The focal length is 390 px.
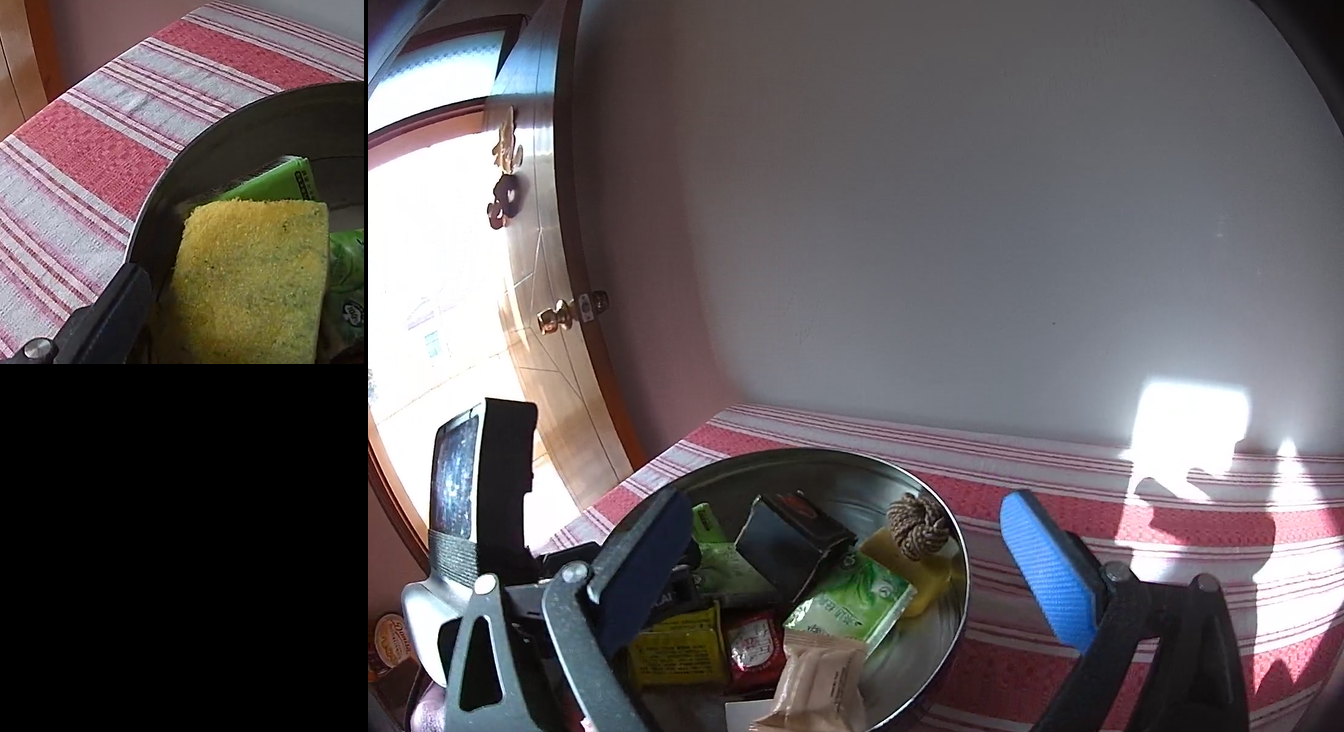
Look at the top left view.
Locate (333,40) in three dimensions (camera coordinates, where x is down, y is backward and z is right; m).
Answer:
(-0.155, -0.377, 0.159)

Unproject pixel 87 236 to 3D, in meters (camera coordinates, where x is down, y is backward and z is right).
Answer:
(0.032, -0.227, -0.058)

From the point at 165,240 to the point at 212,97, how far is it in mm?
182

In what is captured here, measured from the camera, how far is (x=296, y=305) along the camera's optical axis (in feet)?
0.376

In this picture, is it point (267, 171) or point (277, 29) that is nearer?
point (267, 171)

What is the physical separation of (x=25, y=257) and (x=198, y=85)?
7.75 inches

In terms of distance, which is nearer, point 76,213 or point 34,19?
point 76,213

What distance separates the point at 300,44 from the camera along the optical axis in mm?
368

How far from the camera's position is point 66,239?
0.739 ft

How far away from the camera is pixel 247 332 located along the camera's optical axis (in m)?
0.117

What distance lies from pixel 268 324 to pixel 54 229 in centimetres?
15.7

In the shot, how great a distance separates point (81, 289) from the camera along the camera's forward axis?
0.667ft

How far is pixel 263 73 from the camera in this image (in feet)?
1.087

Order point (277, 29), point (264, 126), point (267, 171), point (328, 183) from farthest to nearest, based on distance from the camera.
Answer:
point (277, 29) > point (328, 183) > point (264, 126) > point (267, 171)

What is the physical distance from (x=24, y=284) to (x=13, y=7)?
19.85 inches

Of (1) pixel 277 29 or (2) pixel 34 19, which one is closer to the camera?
(1) pixel 277 29

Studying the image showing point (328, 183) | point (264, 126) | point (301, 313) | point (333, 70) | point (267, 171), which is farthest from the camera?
point (333, 70)

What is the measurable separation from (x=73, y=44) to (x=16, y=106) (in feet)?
0.559

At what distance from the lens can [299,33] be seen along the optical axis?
38.7 centimetres

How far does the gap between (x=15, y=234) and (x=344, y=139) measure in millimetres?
214

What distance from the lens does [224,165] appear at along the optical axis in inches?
7.65

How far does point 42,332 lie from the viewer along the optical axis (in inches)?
7.34

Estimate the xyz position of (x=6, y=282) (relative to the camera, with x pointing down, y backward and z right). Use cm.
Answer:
(5.8, -20.7, -10.6)
